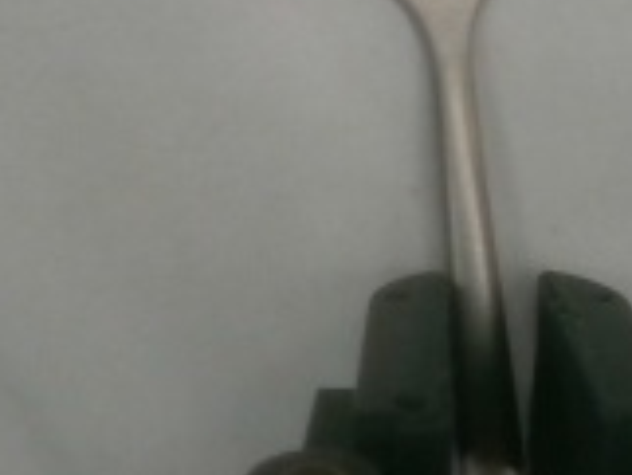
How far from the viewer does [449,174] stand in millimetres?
106

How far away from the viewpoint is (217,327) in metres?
0.111

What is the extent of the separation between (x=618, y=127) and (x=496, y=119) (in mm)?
15

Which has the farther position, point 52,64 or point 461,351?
point 52,64

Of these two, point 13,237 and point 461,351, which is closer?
point 461,351

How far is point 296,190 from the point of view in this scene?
0.109m

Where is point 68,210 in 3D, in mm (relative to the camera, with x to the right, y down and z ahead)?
(-31, -3, 113)

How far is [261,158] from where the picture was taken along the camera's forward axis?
0.358ft

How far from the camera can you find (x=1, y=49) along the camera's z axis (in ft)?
0.369

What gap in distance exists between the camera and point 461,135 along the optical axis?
0.344ft

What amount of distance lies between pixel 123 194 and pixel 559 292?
0.185ft

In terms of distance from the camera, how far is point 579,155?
104 mm

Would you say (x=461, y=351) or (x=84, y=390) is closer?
(x=461, y=351)

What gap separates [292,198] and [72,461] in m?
0.045

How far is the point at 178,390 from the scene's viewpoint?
0.367 ft

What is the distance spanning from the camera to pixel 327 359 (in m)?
0.109

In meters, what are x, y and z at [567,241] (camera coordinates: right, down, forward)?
(0.032, 0.000, 0.105)

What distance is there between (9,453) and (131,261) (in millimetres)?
30

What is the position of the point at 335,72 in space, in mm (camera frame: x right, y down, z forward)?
(3, -20, 107)
